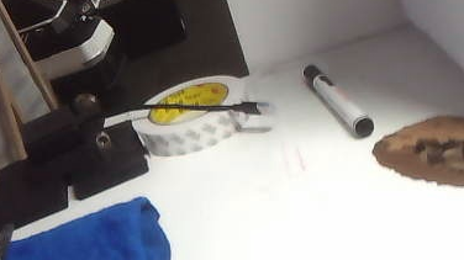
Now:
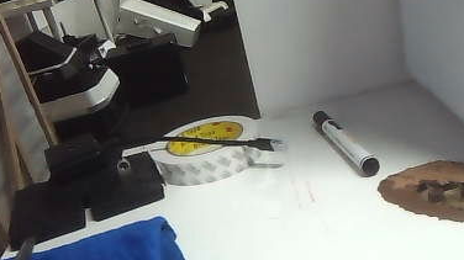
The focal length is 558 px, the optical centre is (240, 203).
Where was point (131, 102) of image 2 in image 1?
[128, 53]
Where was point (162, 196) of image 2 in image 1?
[146, 169]
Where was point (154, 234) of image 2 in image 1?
[134, 218]
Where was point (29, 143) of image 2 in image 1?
[26, 104]
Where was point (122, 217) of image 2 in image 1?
[105, 195]
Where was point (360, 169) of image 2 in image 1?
[354, 130]
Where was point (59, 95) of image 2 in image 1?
[53, 52]
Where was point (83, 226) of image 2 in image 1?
[65, 206]
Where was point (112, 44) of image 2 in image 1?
out of view
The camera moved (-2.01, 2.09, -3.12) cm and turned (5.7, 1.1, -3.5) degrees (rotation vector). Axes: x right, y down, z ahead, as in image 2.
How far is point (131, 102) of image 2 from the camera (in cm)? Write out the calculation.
Match in image 1: (128, 53)
Lens distortion: small
With the camera's turn undone = (128, 53) rotated by (-5.7, -1.1, 3.5) degrees = (127, 104)
Shift in x = 127 - 131 = -4 px, too small to triangulate
Estimated depth ≈ 424.8 cm
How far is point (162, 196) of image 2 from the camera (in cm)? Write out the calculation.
Match in image 1: (146, 169)
Lens distortion: small
With the camera's turn undone = (146, 169) rotated by (-5.7, -1.1, 3.5) degrees = (136, 218)
Shift in x = 136 - 162 = -26 px
Pixels from centre = 136 - 240 = -104 px
Depth = (focal length * move right - pixels from centre * move ahead) / shift = (558 * (-2.01) - (-104) * (-3.12)) / (-26) = (-1121.58 - 324.48) / (-26) = -1446.06 / (-26) = 55.6 cm
